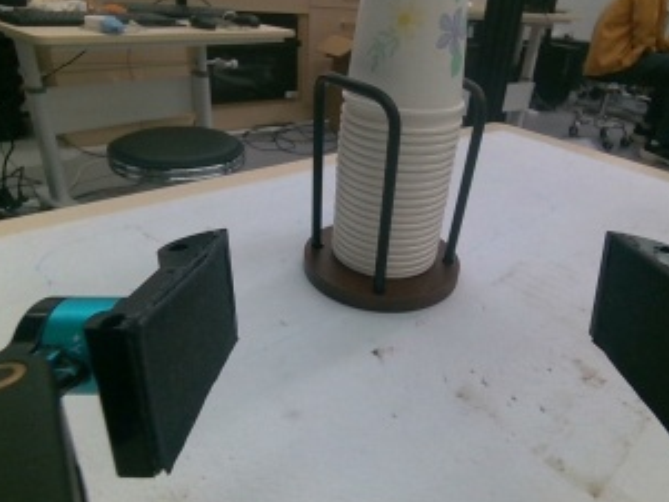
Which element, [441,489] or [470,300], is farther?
[470,300]

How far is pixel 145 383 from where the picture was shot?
2.78 inches

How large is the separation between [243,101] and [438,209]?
2593 millimetres

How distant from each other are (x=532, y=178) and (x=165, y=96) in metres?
1.648

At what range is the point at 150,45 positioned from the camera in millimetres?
1282

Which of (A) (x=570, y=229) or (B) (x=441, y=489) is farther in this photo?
(A) (x=570, y=229)

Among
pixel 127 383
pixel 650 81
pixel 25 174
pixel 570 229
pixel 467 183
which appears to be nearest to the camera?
pixel 127 383

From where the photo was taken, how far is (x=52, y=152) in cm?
159.1

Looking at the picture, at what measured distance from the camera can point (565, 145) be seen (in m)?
0.659

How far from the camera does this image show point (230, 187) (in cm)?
44.8

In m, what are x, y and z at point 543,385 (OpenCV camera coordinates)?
(0.110, 0.071, 0.245)

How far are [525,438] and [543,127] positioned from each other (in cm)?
336.1

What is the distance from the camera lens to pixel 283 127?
2.846m

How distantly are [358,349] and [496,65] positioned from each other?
1.375 metres

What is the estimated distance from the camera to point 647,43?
257.6 centimetres

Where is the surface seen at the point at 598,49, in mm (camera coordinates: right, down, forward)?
(1578, -1202, 2753)

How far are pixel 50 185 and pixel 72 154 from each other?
2.245 ft

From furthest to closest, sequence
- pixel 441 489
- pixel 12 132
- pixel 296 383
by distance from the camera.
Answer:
pixel 12 132 > pixel 296 383 > pixel 441 489

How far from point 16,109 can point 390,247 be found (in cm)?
250.9

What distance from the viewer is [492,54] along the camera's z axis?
1.395 meters

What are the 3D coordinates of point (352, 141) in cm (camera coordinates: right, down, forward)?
(1.1, -6.4, 28.0)

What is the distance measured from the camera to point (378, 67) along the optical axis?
0.817 feet
